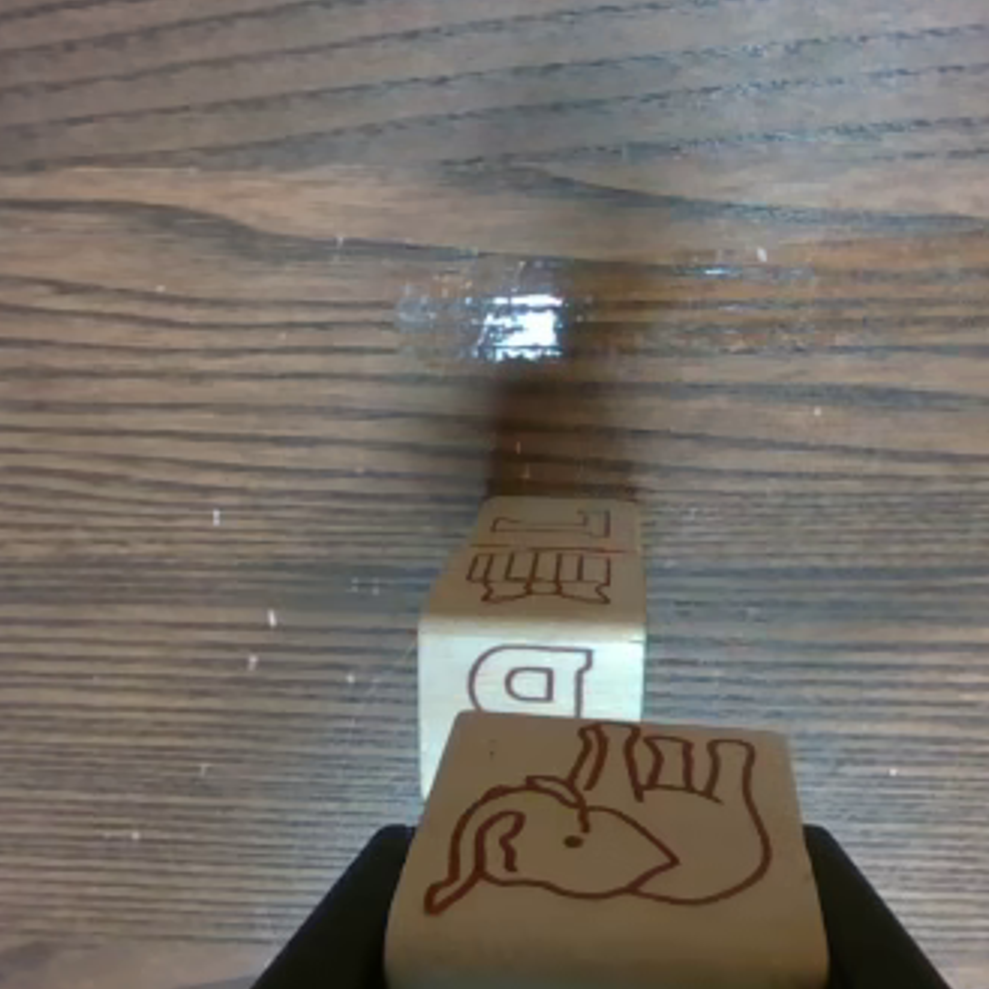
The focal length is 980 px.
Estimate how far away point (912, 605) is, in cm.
18.9
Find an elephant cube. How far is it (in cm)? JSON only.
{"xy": [599, 852], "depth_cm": 7.9}
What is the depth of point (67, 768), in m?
0.207
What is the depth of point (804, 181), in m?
0.168
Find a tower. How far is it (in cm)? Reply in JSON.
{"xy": [536, 632], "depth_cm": 12.8}
